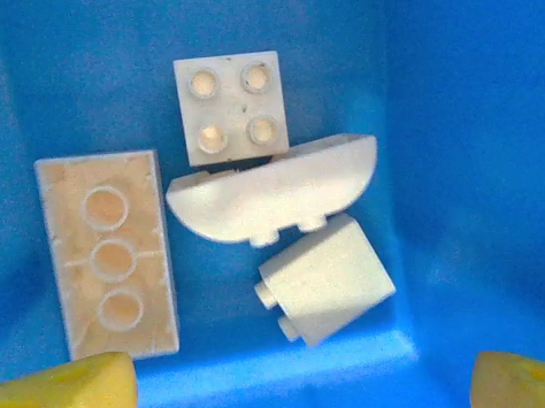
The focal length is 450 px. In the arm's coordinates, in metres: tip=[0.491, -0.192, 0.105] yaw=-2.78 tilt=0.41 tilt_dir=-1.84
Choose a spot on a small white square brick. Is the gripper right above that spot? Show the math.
Small white square brick: at (230, 94)
Spot straight below the gripper: (253, 286)
Gap right in the image ≈ -0.007 m
Gap up in the image ≈ 0.063 m
Image right, in the arm's axes = (cos(yaw), sin(yaw)) = (cos(-2.78), sin(-2.78)) = (-0.935, -0.354)
Image up, in the arm's axes = (-sin(yaw), cos(yaw)) = (0.354, -0.935)
Move = gap right · image right + gap up · image up = -0.007 · (-0.935, -0.354) + 0.063 · (0.354, -0.935) = (0.029, -0.056) m
Goal = tip + move = (0.491, -0.192) + (0.029, -0.056) = (0.520, -0.248) m
Length of the move = √(0.029² + (-0.056)²) = 0.063 m
Lined up (within 0.02 m)? 0.063 ≥ 0.02, so no
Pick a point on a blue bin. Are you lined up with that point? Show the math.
Blue bin: at (504, 58)
Spot straight below the gripper: (253, 286)
Gap right in the image ≈ 0.052 m
Gap up in the image ≈ 0.067 m
Image right, in the arm's axes = (cos(yaw), sin(yaw)) = (cos(-2.78), sin(-2.78)) = (-0.935, -0.354)
Image up, in the arm's axes = (-sin(yaw), cos(yaw)) = (0.354, -0.935)
Move = gap right · image right + gap up · image up = 0.052 · (-0.935, -0.354) + 0.067 · (0.354, -0.935) = (-0.025, -0.081) m
Goal = tip + move = (0.491, -0.192) + (-0.025, -0.081) = (0.466, -0.273) m
Length of the move = √((-0.025)² + (-0.081)²) = 0.085 m
Lined up (within 0.02 m)? 0.085 ≥ 0.02, so no
